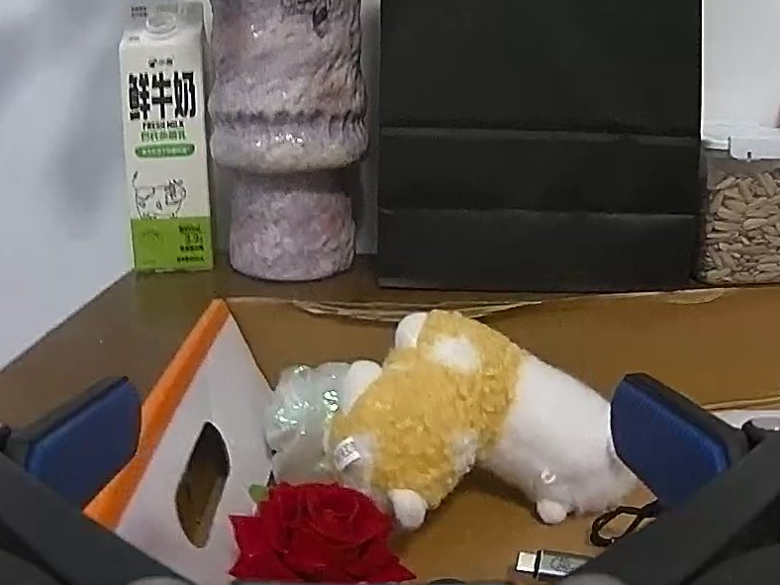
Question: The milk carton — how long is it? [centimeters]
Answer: 23.3

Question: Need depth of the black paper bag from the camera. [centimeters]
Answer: 56.0

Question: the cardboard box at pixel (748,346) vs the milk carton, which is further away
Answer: milk carton

